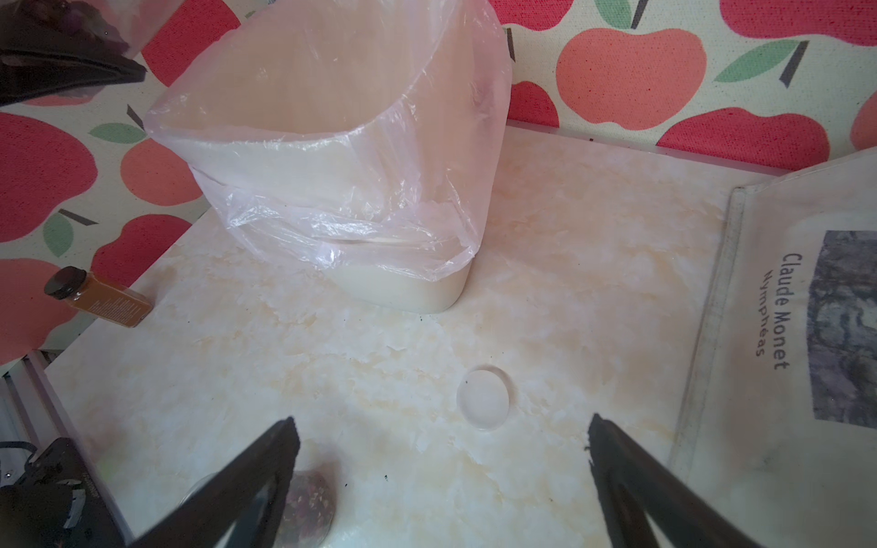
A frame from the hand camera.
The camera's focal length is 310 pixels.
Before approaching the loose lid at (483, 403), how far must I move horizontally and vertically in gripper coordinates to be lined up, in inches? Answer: You'd move 1.7 inches to the right and 7.2 inches down.
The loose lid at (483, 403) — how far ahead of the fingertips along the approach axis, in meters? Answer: 0.171 meters or so.
